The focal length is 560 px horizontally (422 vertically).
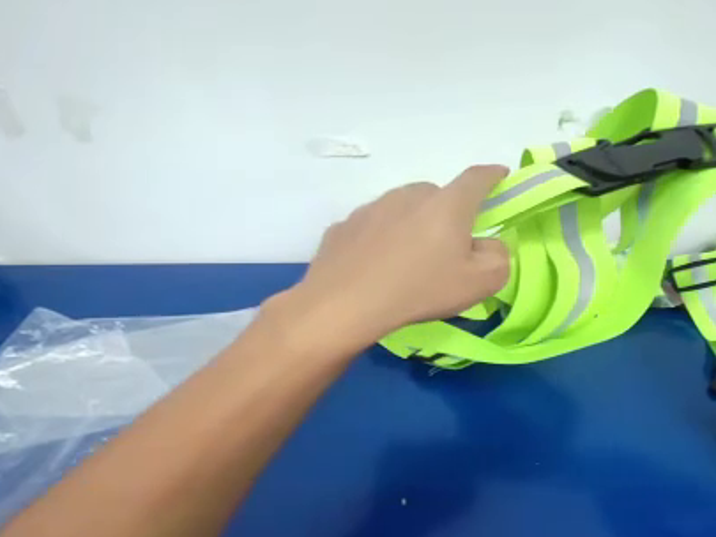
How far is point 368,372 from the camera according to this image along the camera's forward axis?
0.456m

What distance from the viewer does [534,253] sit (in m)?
0.319

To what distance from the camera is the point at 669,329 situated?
1.592ft

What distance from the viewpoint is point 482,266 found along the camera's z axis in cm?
25.2

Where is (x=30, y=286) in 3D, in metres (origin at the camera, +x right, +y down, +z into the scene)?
(-0.320, 0.028, 0.609)

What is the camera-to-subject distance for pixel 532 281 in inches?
12.10

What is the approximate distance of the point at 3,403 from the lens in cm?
37.1

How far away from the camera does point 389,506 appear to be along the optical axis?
0.405 meters

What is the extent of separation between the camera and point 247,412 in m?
0.191

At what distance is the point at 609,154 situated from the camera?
0.924ft
